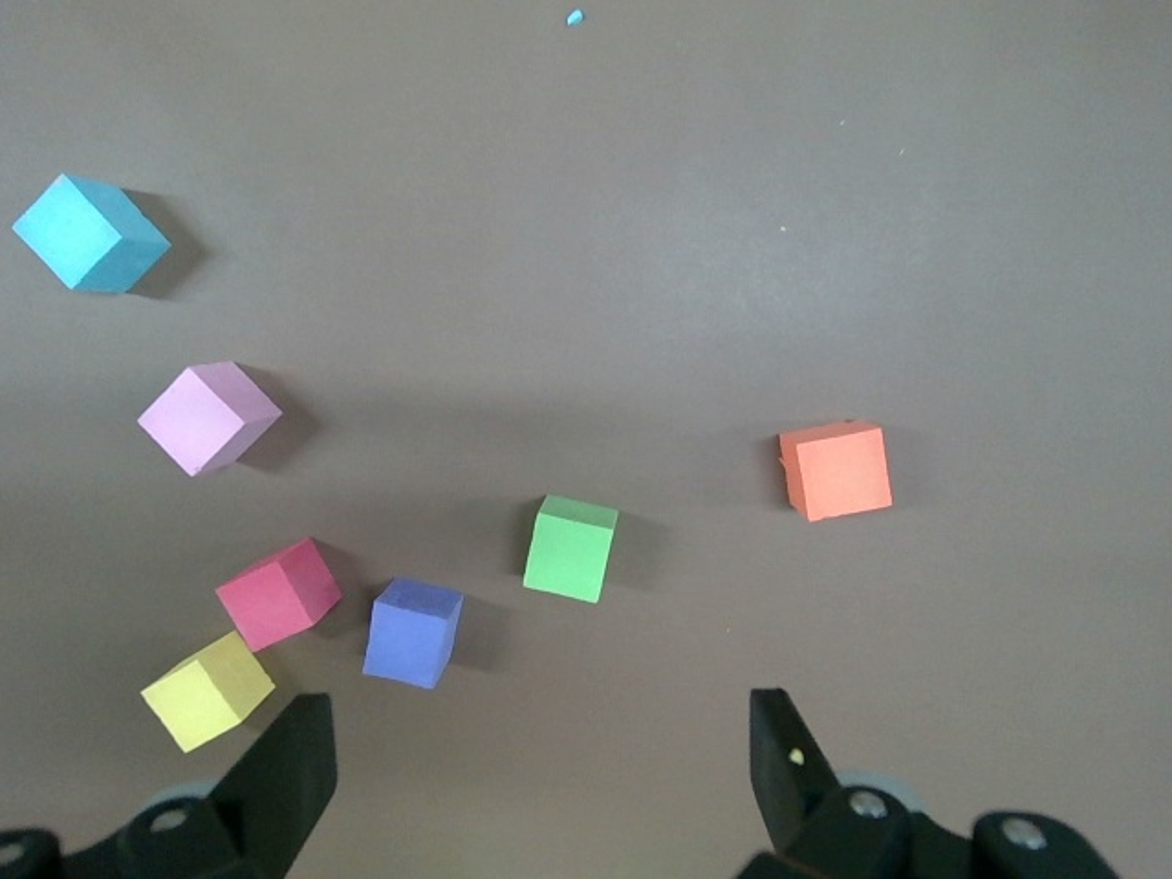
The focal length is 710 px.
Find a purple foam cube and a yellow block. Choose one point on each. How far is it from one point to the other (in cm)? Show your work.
Purple foam cube: pixel (213, 412), depth ≈ 53.1 cm
Yellow block: pixel (206, 696), depth ≈ 56.9 cm
Difference in the image plane ≈ 23.0 cm
Depth difference = 56.9 - 53.1 = 3.8 cm
Straight-line distance = √(difference in the image plane² + depth difference²) = √(23.0² + 3.8²) = 23.3 cm
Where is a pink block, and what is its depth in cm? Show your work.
Location: (286, 590)
Opposite edges: (263, 562), (297, 630)
Apparent span = √((297 - 263)² + (630 - 562)²) = 76 px
True span ≈ 6.0 cm
Depth = focal length · true span / apparent span = 710 · 6.0 / 76 = 56.1 cm
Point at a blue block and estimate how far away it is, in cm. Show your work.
Location: (83, 227)
Opposite edges: (54, 272), (128, 198)
Apparent span = √((128 - 54)² + (272 - 198)²) = 105 px
True span ≈ 8.1 cm
Depth = focal length · true span / apparent span = 710 · 8.1 / 105 = 54.8 cm
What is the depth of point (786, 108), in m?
0.526
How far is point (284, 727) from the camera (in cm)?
13.0
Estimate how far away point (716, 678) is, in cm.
60.3
